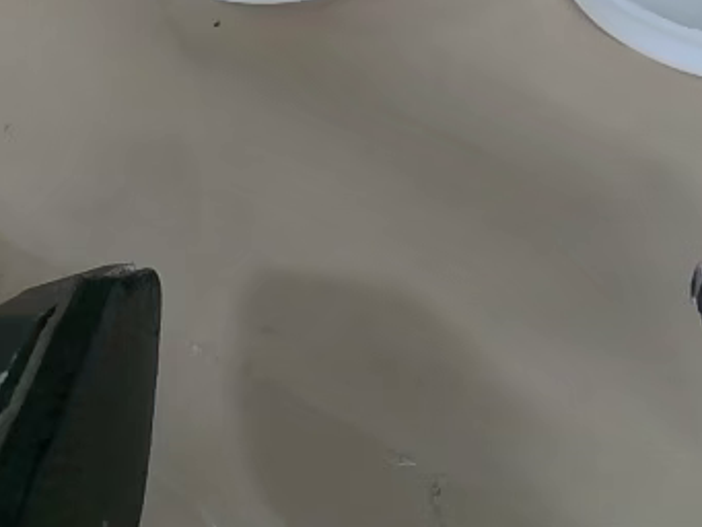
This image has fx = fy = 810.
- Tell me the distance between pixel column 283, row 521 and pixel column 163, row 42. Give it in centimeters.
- about 9.3 cm
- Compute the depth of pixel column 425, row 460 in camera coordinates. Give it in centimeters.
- about 12.3 cm
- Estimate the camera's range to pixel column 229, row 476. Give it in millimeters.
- about 125 mm
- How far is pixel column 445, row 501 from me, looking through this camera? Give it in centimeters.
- about 12.1 cm
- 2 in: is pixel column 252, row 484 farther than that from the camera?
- yep
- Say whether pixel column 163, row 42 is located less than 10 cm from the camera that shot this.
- nope
